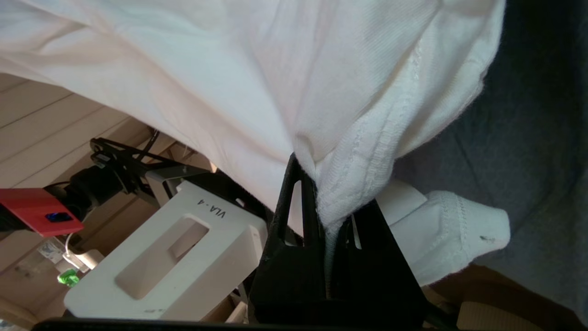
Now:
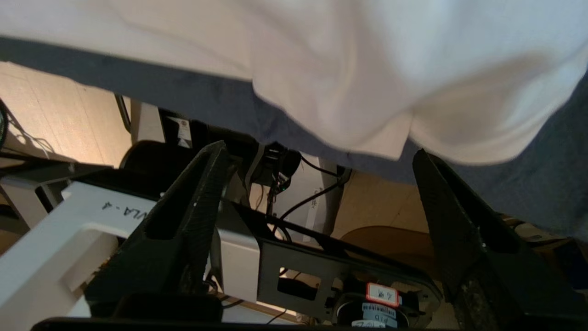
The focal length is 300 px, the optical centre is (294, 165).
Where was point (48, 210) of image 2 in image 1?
[169, 197]
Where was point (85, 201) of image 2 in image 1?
[189, 196]
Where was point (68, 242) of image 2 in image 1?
[174, 225]
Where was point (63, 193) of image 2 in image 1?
[177, 188]
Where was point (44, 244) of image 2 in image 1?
[161, 223]
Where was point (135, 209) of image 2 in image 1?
[218, 208]
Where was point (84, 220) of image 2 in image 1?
[185, 211]
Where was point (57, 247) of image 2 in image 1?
[167, 227]
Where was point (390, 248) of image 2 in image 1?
[477, 276]
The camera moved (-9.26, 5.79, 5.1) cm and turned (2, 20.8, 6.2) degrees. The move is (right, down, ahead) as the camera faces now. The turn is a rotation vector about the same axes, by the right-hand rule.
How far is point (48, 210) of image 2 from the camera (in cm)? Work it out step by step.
Same point in image 1: (169, 197)
Lens distortion: small
Corrected for the turn = (169, 197) rotated by (-2, -20.8, -6.2) degrees = (16, 242)
Parallax in x = 16 − 48 = -32 px
Pixels from centre = 16 − 294 = -278 px
Depth = (focal length × move right − pixels from centre × move ahead) ÷ parallax = (300 × (-9.26) − (-278) × 5.1) ÷ (-32) = (-2778 − (-1417.8)) ÷ (-32) = -1360.2 ÷ (-32) = 42.5 cm
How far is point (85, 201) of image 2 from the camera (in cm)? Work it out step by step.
Same point in image 1: (189, 196)
Lens distortion: small
Corrected for the turn = (189, 196) rotated by (-2, -20.8, -6.2) degrees = (47, 236)
Parallax in x = 47 − 85 = -38 px
Pixels from centre = 47 − 294 = -247 px
Depth = (focal length × move right − pixels from centre × move ahead) ÷ parallax = (300 × (-9.26) − (-247) × 5.1) ÷ (-38) = (-2778 − (-1259.7)) ÷ (-38) = -1518.3 ÷ (-38) = 40.0 cm
